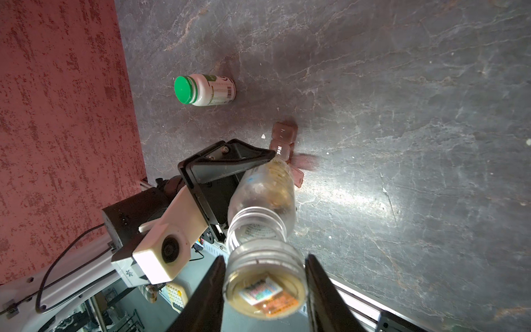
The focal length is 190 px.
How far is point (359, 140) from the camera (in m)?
0.277
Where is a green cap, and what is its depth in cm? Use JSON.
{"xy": [183, 87], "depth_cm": 29.8}
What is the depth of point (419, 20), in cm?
21.3
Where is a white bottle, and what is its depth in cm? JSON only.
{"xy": [200, 90], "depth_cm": 30.7}
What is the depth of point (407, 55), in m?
0.225
